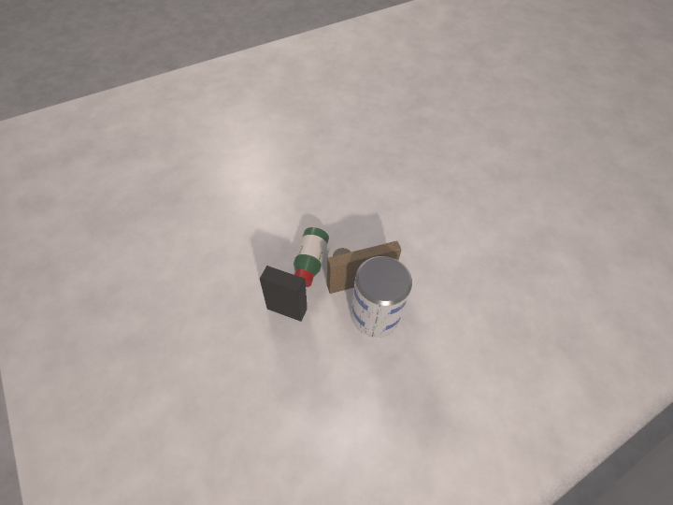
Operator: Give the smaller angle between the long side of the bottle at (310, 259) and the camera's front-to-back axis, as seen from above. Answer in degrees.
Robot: 10
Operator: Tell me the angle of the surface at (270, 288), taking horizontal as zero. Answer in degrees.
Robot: 90
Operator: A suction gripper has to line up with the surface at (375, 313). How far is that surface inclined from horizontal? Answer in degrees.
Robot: 90
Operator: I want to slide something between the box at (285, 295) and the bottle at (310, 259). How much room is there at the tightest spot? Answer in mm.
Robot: 28
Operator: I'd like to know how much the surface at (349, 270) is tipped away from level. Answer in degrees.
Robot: 90
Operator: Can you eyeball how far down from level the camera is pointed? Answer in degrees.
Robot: 56
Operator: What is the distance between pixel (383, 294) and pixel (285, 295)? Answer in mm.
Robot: 135
